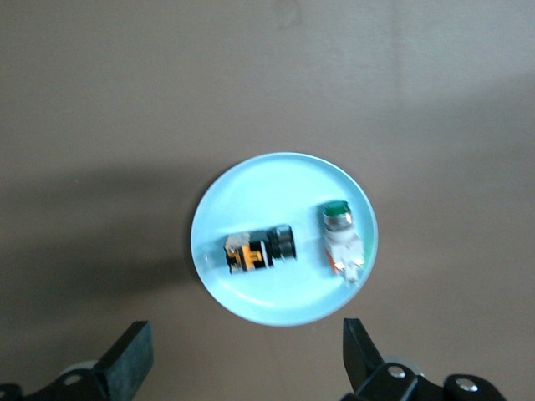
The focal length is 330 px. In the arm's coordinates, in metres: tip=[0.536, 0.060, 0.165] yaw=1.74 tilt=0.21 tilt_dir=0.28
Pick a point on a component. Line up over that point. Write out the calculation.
Component: at (253, 250)
Going straight down, the gripper lands at: (255, 216)
Gap right in the picture ≈ -0.002 m
Gap up in the picture ≈ -0.022 m
Picture right, in the arm's axes = (cos(yaw), sin(yaw)) = (cos(1.74), sin(1.74)) = (-0.168, 0.986)
Picture up, in the arm's axes = (-sin(yaw), cos(yaw)) = (-0.986, -0.168)
Move = gap right · picture right + gap up · picture up = -0.002 · (-0.168, 0.986) + (-0.022) · (-0.986, -0.168) = (0.022, 0.002) m
Goal = tip + move = (0.536, 0.060) + (0.022, 0.002) = (0.558, 0.062) m
Length of the move = √(0.022² + 0.002²) = 0.022 m
Lined up before moving (within 0.02 m)? 0.022 ≥ 0.02, so no
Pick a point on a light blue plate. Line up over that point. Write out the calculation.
Light blue plate: at (272, 190)
Going straight down, the gripper lands at: (255, 216)
Gap right in the picture ≈ 0.017 m
Gap up in the picture ≈ 0.027 m
Picture right, in the arm's axes = (cos(yaw), sin(yaw)) = (cos(1.74), sin(1.74)) = (-0.168, 0.986)
Picture up, in the arm's axes = (-sin(yaw), cos(yaw)) = (-0.986, -0.168)
Move = gap right · picture right + gap up · picture up = 0.017 · (-0.168, 0.986) + 0.027 · (-0.986, -0.168) = (-0.029, 0.012) m
Goal = tip + move = (0.536, 0.060) + (-0.029, 0.012) = (0.507, 0.072) m
Length of the move = √((-0.029)² + 0.012²) = 0.031 m
Lined up before moving (within 0.02 m)? 0.031 ≥ 0.02, so no
